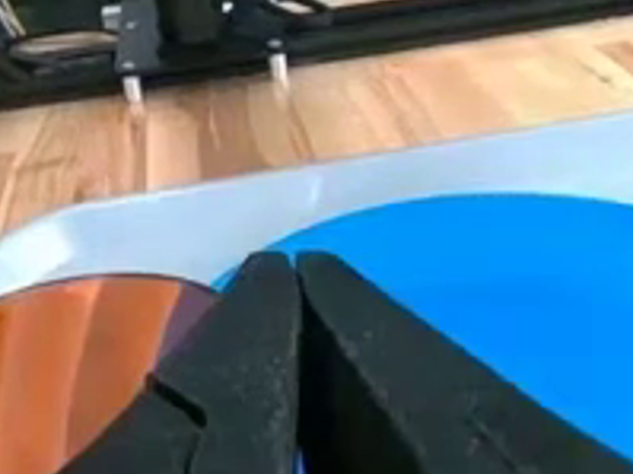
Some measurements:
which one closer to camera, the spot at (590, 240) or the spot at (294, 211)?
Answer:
The spot at (590, 240)
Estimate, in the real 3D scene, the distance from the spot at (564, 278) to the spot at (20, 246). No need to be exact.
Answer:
26 centimetres
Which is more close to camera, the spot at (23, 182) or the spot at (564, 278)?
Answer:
The spot at (564, 278)
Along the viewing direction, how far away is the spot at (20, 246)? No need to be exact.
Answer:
52 centimetres
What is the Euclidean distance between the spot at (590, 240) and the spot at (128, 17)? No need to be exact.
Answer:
47 centimetres
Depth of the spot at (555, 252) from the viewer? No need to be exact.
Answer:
46 centimetres
